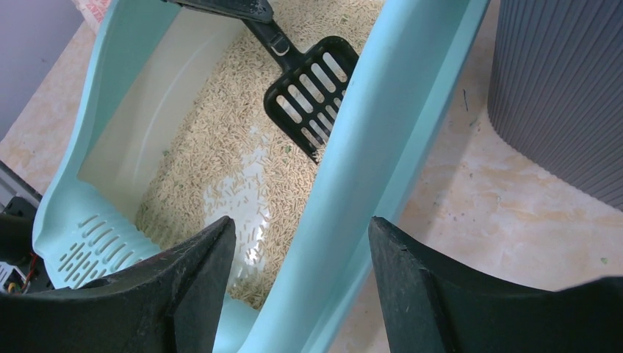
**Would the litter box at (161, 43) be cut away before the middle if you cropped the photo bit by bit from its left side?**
yes

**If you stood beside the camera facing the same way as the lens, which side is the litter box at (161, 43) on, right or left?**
left

